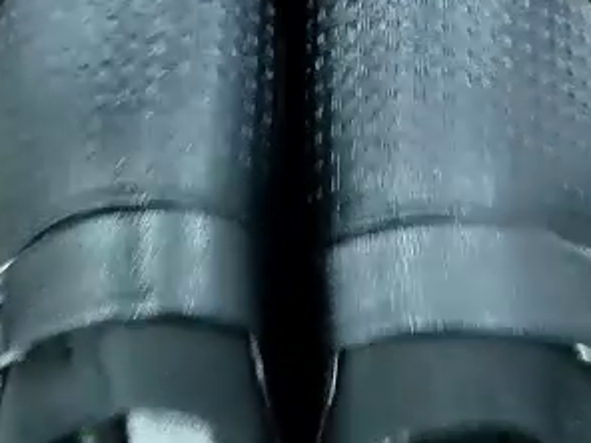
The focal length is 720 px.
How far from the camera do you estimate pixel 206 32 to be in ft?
0.460

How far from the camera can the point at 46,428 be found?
11.9cm

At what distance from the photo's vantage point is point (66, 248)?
4.86 inches

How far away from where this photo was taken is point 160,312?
120mm

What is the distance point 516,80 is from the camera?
0.447ft

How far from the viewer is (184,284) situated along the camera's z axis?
0.122 metres

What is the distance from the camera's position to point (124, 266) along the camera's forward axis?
0.121 meters

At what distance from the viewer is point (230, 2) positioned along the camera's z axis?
0.472 feet
